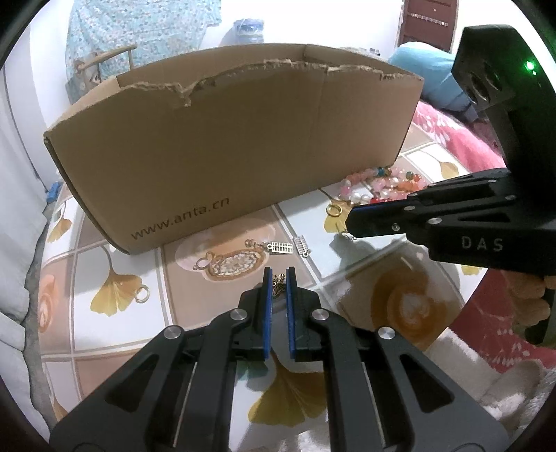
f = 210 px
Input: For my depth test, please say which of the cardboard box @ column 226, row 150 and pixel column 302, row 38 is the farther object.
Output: Pixel column 302, row 38
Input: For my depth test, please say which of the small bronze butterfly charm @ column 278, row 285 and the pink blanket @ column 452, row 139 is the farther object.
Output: The pink blanket
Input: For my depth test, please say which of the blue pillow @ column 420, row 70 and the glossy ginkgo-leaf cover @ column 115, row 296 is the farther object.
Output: The blue pillow
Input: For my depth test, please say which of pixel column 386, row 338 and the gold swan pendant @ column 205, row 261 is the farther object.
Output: The gold swan pendant @ column 205, row 261
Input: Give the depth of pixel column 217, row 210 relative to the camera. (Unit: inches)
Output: 6.1 inches
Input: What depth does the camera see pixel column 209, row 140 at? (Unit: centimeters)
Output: 10.8 centimeters
